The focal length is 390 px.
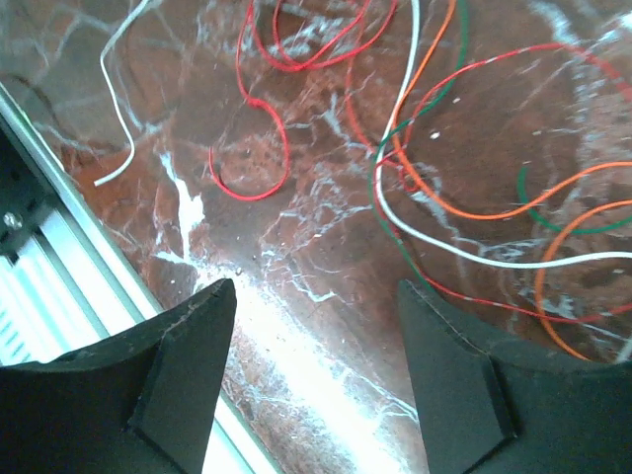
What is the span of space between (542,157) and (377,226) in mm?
97

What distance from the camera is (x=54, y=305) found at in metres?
0.29

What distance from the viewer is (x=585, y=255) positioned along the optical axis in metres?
0.20

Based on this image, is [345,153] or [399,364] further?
[345,153]

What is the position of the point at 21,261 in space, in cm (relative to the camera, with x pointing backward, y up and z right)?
(-30.4, -1.7, -23.6)

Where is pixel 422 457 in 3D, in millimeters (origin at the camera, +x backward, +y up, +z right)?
(-205, -116, 55)

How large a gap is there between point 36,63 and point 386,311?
0.37 meters

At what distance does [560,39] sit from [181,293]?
27.8cm

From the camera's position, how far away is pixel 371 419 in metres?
0.22

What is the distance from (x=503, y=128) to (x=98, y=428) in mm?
230

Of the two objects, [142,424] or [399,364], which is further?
[399,364]

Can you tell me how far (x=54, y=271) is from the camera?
293 millimetres

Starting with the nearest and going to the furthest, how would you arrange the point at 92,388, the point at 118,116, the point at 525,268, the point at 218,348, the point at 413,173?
the point at 92,388 < the point at 218,348 < the point at 525,268 < the point at 413,173 < the point at 118,116

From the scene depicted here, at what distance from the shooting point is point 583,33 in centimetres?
21.4

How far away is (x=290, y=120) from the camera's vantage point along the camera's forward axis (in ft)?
0.85

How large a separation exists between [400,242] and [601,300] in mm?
104

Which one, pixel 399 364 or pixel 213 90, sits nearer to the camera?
pixel 399 364

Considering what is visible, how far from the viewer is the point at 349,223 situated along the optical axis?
236 millimetres

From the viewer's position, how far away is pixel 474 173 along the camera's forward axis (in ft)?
0.72

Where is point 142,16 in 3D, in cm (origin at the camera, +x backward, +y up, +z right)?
(-31.1, 18.1, -14.3)

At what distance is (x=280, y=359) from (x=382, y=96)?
0.574ft

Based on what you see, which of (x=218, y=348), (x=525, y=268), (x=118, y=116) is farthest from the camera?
(x=118, y=116)

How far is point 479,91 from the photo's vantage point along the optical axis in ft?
0.74
